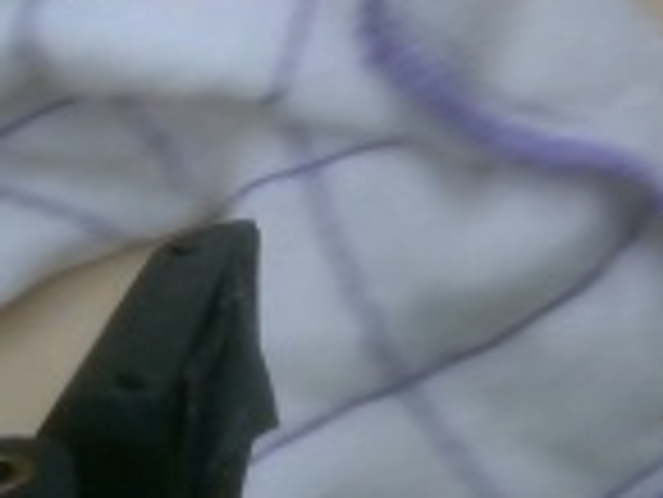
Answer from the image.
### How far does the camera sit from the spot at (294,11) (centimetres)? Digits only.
18.2

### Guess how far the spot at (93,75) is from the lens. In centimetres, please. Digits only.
17.6

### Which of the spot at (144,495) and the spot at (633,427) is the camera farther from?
spot at (633,427)

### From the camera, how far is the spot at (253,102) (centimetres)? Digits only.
17.7

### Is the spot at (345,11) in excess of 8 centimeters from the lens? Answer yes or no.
Yes

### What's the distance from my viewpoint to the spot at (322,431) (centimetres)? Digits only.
16.5

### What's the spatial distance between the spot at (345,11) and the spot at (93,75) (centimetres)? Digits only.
4.6

